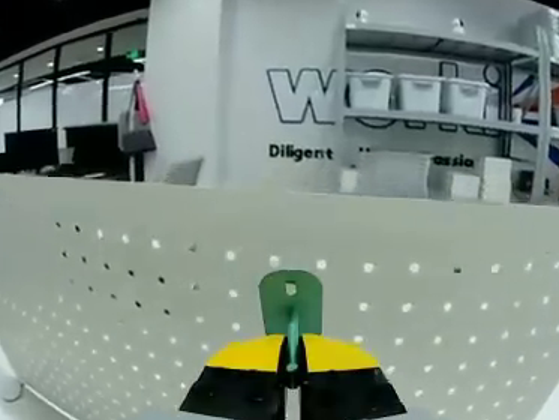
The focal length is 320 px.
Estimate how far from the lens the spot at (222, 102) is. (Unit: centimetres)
242.2

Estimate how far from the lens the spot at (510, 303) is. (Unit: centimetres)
15.6

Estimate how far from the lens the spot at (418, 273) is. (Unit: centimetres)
16.3

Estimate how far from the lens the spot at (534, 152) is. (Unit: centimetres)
208.2

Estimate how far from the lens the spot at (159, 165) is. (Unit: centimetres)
251.0

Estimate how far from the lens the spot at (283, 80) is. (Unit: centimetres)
242.9

